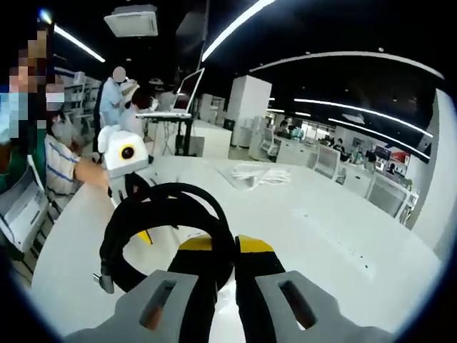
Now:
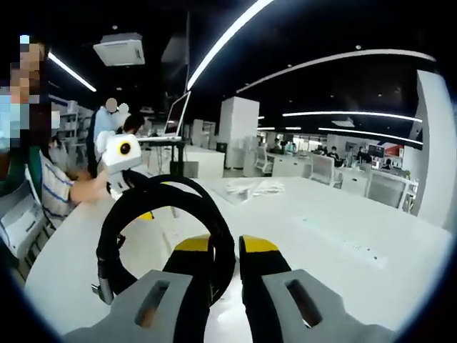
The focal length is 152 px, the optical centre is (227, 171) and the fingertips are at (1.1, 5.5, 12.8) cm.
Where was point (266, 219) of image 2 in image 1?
[270, 210]
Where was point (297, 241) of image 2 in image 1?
[296, 236]
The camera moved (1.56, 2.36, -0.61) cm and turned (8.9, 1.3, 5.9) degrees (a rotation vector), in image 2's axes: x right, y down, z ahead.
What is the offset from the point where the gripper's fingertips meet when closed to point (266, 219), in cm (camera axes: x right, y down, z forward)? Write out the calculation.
Match in image 1: (270, 210)
Lens distortion: too large to triangulate
Estimated depth ≈ 36.8 cm
Right of the camera ≈ 10.1 cm
Down from the camera ≈ 12.5 cm
Offset = (right, down, depth) - fingertips = (10.1, 12.5, 36.8) - (1.1, 5.5, 12.8) = (9.0, 7.0, 24.0) cm
Is that point where the fingertips would close? no
